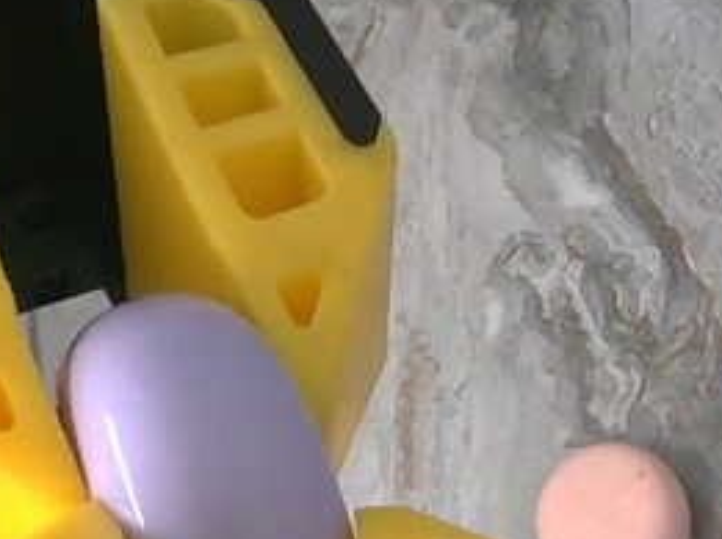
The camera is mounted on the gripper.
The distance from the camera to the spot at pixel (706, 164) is 0.421 meters.
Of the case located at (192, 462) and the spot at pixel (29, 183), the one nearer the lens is the case located at (192, 462).
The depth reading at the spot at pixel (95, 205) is 0.158 meters.
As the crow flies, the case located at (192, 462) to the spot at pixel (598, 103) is 0.410 meters.
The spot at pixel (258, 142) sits 0.116 meters from the camera.
